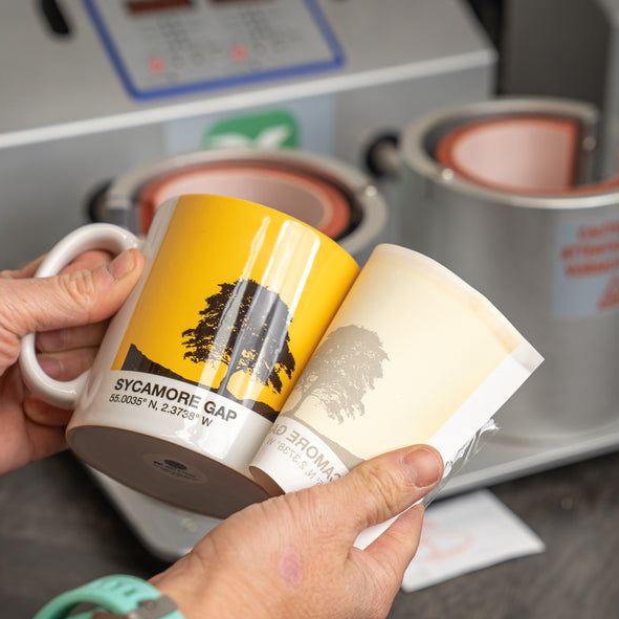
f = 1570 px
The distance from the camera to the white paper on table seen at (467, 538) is 78.1 centimetres.
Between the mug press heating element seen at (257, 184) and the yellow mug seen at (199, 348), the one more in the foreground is the yellow mug.
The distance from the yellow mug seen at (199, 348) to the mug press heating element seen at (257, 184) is 26.8 centimetres.
